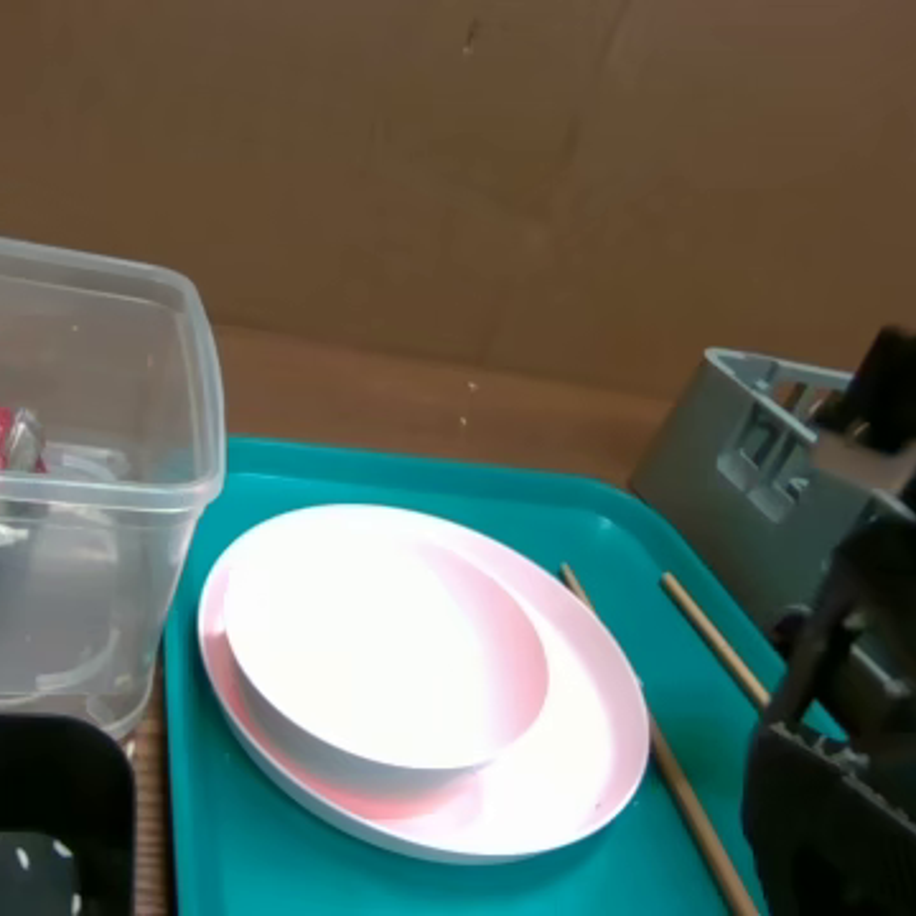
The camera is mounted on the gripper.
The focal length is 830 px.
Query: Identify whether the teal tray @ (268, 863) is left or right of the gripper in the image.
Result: The answer is left.
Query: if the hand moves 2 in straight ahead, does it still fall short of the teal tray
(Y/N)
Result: Y
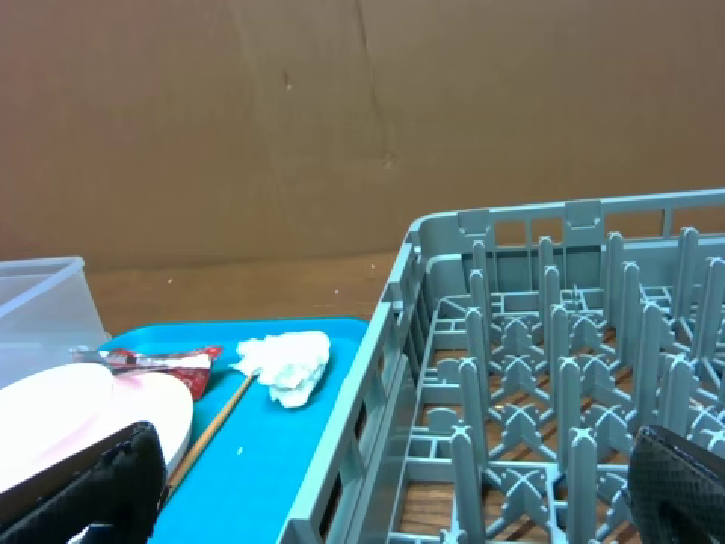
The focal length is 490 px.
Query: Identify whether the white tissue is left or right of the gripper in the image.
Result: The answer is left.
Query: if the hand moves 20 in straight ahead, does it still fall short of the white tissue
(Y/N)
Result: N
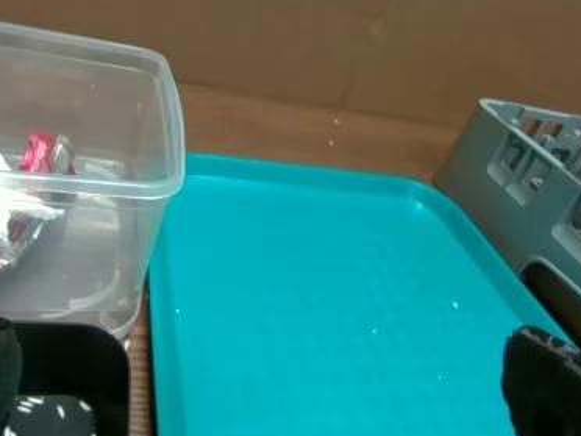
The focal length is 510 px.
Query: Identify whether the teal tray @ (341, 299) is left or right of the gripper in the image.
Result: The answer is right.
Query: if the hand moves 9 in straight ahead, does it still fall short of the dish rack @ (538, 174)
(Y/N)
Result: Y
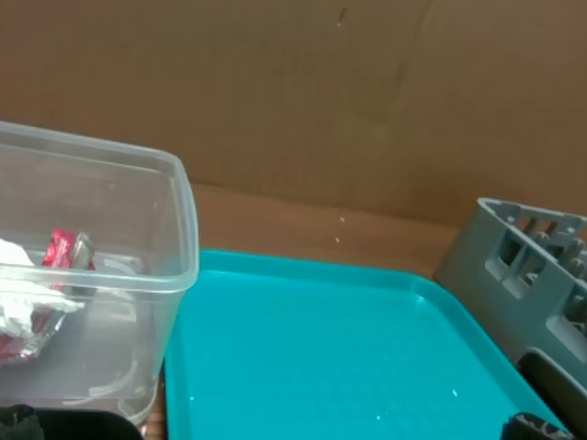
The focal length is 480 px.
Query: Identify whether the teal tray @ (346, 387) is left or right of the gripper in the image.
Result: The answer is right.
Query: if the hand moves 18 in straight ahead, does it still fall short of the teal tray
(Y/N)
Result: N
